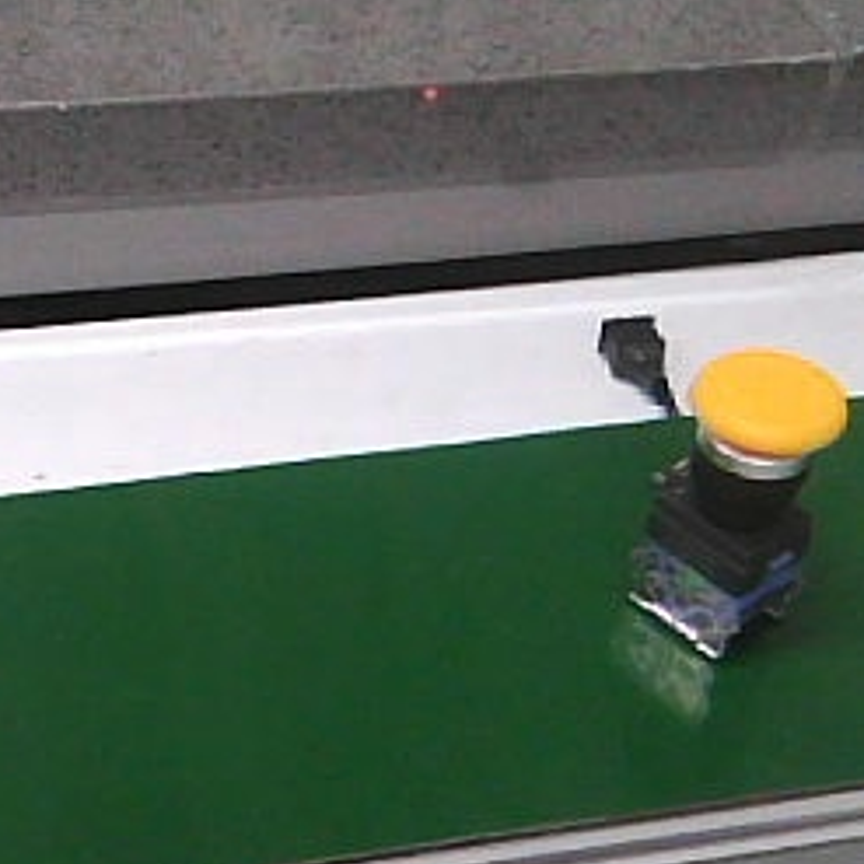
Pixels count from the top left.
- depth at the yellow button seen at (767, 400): 41.6 centimeters
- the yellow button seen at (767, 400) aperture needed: 3.6 centimeters
